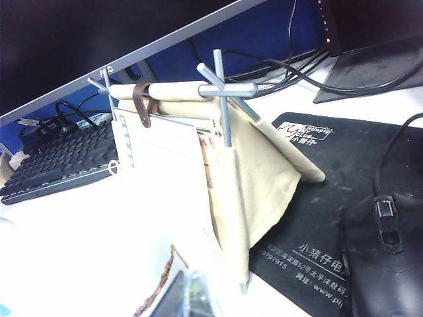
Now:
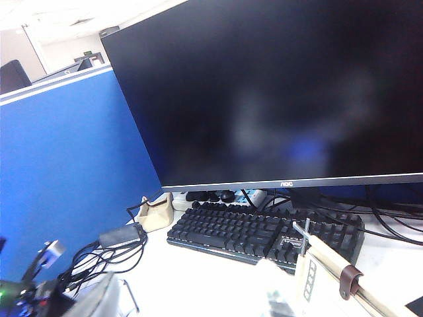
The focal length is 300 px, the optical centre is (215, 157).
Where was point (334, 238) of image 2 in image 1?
hidden
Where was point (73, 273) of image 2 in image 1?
out of view
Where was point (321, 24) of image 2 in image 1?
out of view
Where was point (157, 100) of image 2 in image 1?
out of view
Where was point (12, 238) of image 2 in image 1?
out of view
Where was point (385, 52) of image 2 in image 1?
out of view
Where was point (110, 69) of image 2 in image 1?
out of view
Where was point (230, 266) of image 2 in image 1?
[76, 192]
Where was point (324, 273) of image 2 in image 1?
[130, 118]
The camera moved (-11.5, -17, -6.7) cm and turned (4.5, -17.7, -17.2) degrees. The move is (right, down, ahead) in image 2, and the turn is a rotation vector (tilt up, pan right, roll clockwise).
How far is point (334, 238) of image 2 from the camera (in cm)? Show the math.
In image 1: hidden, so can't triangulate
Depth by eye ≈ 54.1 cm
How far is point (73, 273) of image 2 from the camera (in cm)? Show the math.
In image 1: out of view, so can't triangulate
Depth by eye ≈ 75.9 cm
